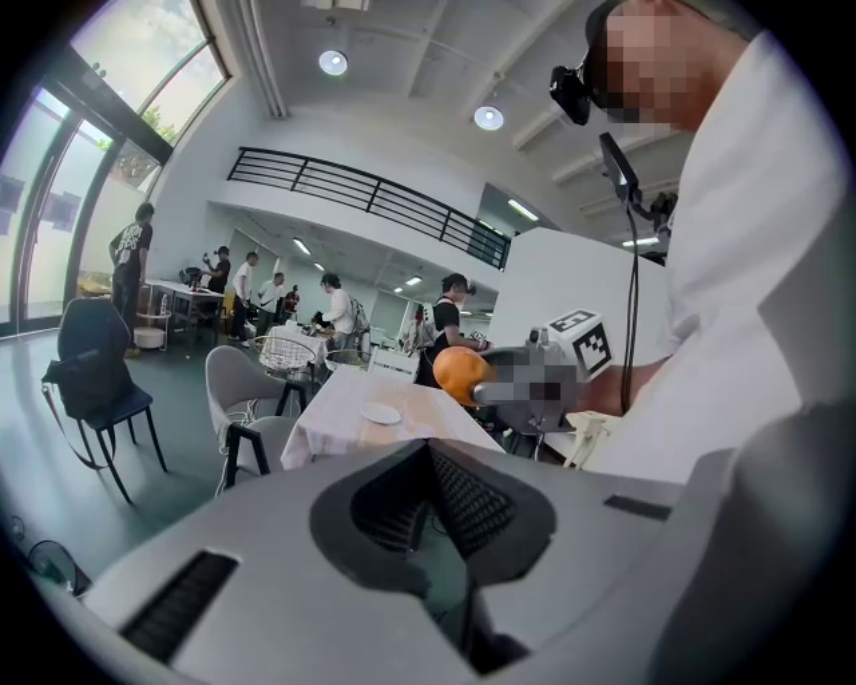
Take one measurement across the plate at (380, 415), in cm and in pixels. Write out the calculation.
Physical size ≈ 15.5 cm
Opposite edges: (360, 408), (401, 419)
Size in pixels = √((401 - 360)² + (419 - 408)²) = 42 px
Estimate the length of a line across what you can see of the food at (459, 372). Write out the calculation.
Physical size ≈ 5.9 cm
Opposite edges: (450, 394), (470, 349)
Size in pixels = √((470 - 450)² + (394 - 349)²) = 49 px
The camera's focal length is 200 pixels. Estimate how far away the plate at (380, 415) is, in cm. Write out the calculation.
Distance from the camera = focal length · physical size / size in pixels = 200 · 15.5 / 42 = 73.8 cm
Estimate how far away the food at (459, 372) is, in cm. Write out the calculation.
Distance from the camera = focal length · physical size / size in pixels = 200 · 5.9 / 49 = 24.1 cm
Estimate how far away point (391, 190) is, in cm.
336.6
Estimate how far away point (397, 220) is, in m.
3.541
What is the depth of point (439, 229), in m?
3.777
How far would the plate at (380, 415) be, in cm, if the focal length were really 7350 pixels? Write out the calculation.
Distance from the camera = focal length · physical size / size in pixels = 7350 · 15.5 / 42 = 2712.5 cm
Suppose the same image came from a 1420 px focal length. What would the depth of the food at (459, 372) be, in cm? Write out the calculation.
Distance from the camera = focal length · physical size / size in pixels = 1420 · 5.9 / 49 = 171.0 cm
